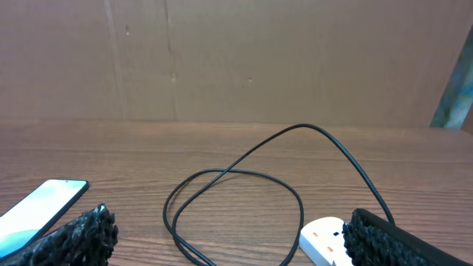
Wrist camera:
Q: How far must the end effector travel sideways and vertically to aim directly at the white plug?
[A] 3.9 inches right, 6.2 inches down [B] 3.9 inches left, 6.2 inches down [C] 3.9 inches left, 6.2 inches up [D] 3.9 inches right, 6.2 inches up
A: A
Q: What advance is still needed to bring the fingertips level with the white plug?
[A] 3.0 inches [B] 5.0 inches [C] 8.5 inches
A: B
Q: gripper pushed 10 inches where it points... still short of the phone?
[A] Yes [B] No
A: B
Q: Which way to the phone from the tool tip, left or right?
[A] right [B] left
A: B
